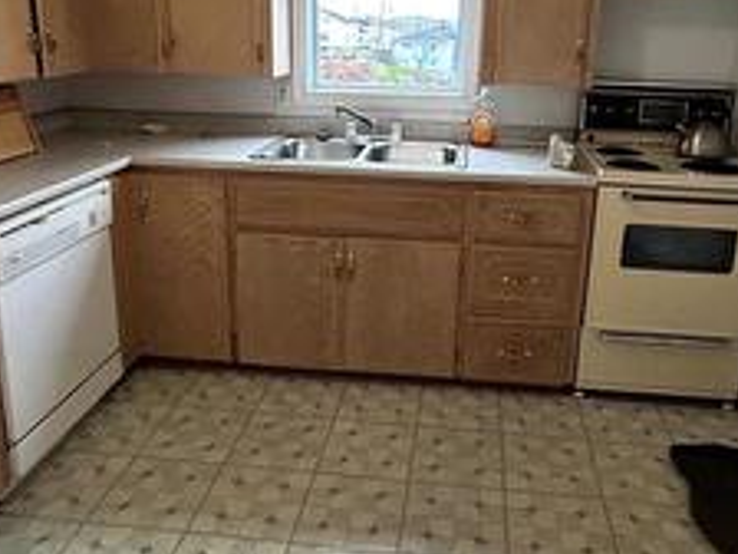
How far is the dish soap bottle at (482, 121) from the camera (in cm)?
315.2
